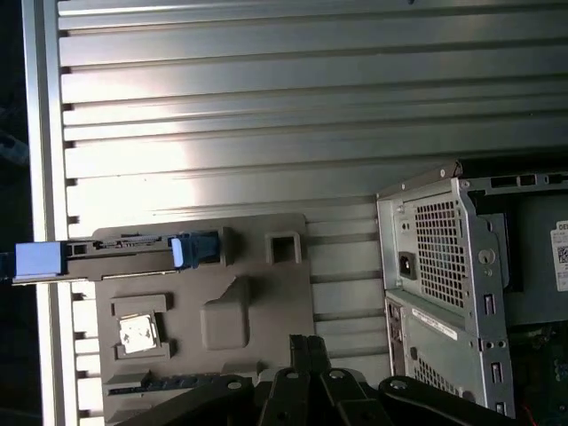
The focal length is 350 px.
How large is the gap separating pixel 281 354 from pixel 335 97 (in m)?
0.275

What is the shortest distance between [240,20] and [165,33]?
0.082 metres

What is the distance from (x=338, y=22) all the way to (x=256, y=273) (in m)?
0.283

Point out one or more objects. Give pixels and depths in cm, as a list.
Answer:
- disk (134, 254): 21.1 cm

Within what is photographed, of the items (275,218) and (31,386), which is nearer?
(275,218)

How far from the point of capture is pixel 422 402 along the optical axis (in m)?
0.098

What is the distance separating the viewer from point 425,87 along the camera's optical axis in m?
0.377

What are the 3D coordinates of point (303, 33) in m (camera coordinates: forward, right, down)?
(0.376, 0.021, -0.199)

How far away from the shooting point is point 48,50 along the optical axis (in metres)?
0.366

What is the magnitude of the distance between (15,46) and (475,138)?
1469mm

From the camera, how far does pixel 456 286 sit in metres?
0.246

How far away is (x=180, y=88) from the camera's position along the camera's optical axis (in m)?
0.371

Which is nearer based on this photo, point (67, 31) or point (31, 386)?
point (67, 31)

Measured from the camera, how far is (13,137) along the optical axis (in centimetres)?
115.6

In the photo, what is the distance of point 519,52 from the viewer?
38.2 centimetres

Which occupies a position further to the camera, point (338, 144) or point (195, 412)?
point (338, 144)

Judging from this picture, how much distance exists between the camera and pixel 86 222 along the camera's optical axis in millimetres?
364

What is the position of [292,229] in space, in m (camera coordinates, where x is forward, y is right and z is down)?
(0.363, 0.009, 0.012)
